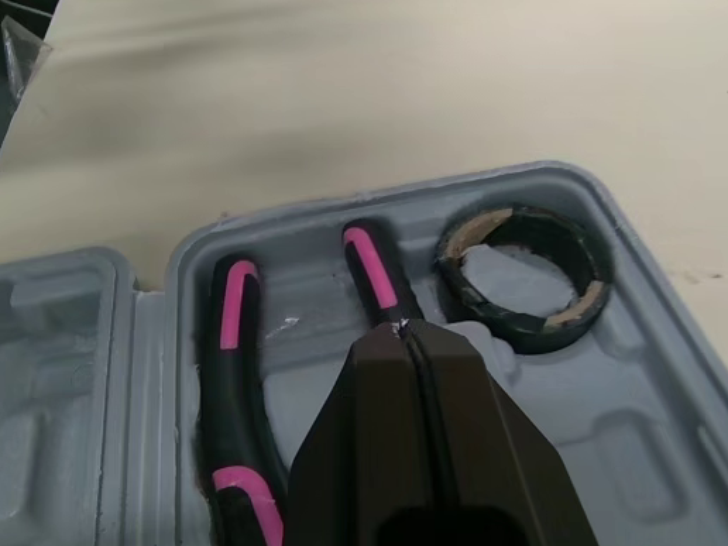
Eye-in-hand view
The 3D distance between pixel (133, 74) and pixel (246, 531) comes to 20.6 cm.
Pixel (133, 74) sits 24.1 cm from the camera.
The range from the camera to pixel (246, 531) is 11.0 cm.
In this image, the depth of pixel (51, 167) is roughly 20.7 cm.
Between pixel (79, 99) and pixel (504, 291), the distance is 19.5 cm.
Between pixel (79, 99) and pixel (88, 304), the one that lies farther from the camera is pixel (79, 99).
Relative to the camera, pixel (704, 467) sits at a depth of 11.7 cm.
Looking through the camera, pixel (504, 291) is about 15.0 cm away.
